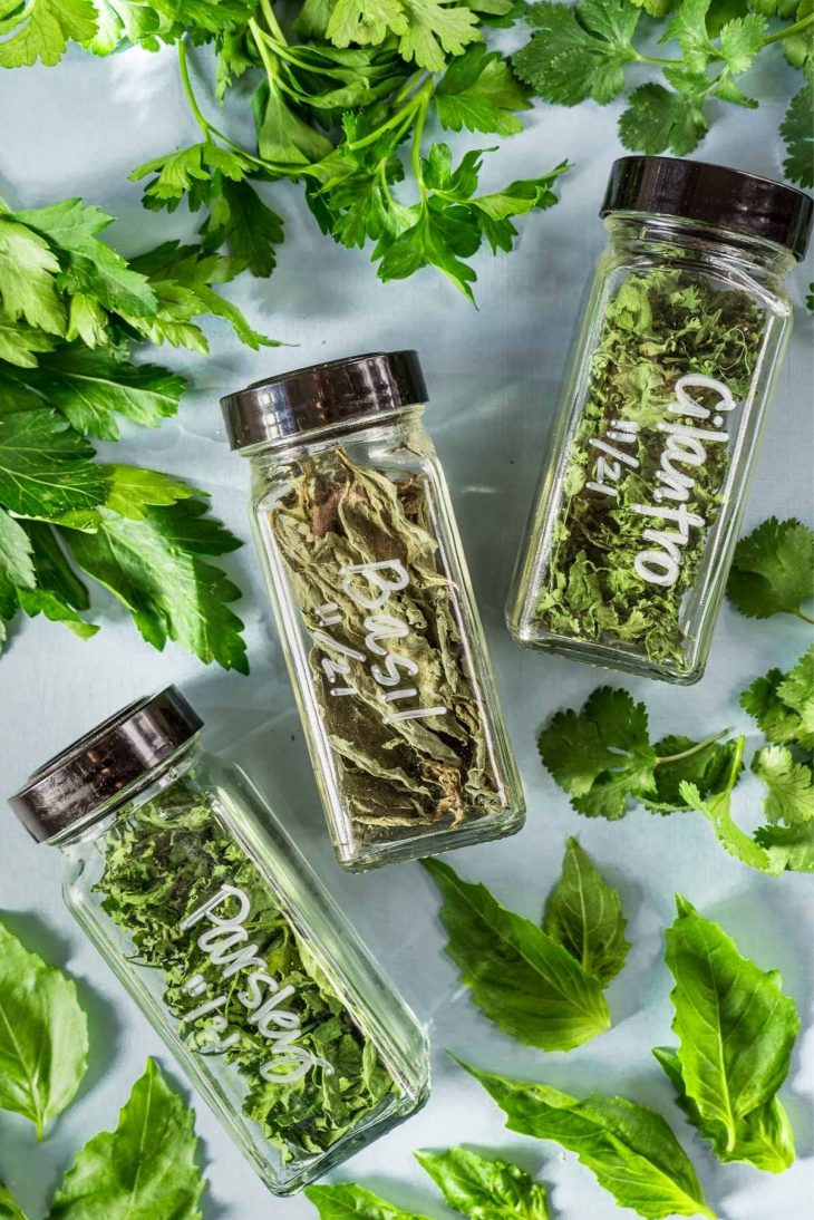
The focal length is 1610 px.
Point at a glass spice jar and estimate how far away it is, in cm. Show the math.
Location: (375, 611)
Endpoints: (317, 366), (434, 849)
Span in pixels = √((434 - 317)² + (849 - 366)²) = 497 px
Physical span ≈ 10.8 cm
Depth = focal length × physical span / span in pixels = 1610 × 10.8 / 497 = 35.0 cm
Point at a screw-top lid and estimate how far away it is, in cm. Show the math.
Location: (323, 396)
Endpoints: (226, 423), (422, 374)
Span in pixels = √((422 - 226)² + (423 - 374)²) = 202 px
Physical span ≈ 4.2 cm
Depth = focal length × physical span / span in pixels = 1610 × 4.2 / 202 = 33.5 cm
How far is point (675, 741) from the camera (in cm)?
39.2
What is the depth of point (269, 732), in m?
0.395
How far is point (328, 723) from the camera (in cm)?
35.3
